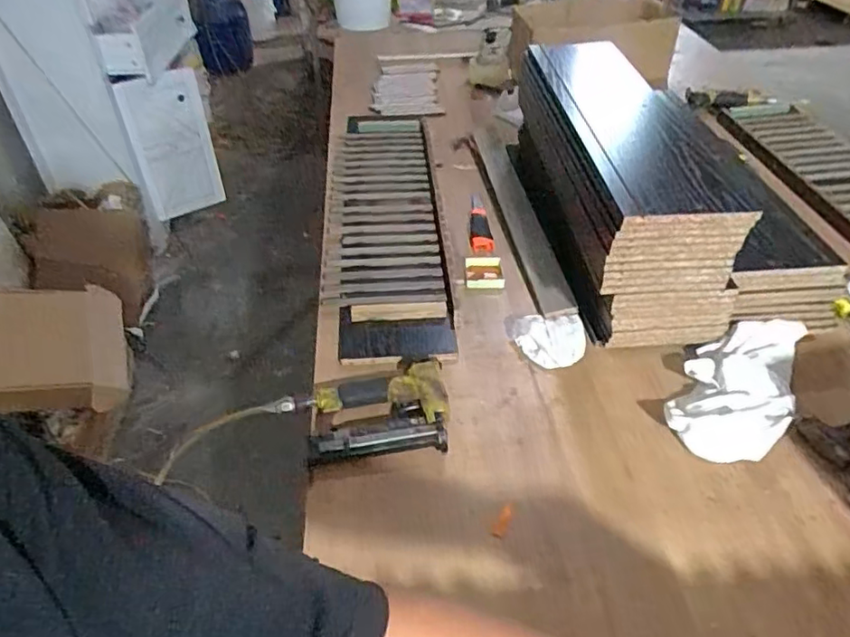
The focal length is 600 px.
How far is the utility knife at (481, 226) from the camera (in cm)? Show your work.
Opposite edges: (474, 196), (484, 255)
Real span across the view ~ 11.7 cm
Apparent span = sqrt((484 - 474)**2 + (255 - 196)**2) = 60 px
Depth = focal length * real span / apparent span = 600 * 11.7 / 60 = 117.0 cm
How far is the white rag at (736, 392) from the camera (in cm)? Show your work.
Opposite edges: (663, 406), (795, 405)
Real span across the view ~ 18.7 cm
Apparent span = sqrt((795 - 663)**2 + (406 - 405)**2) = 132 px
Depth = focal length * real span / apparent span = 600 * 18.7 / 132 = 85.0 cm
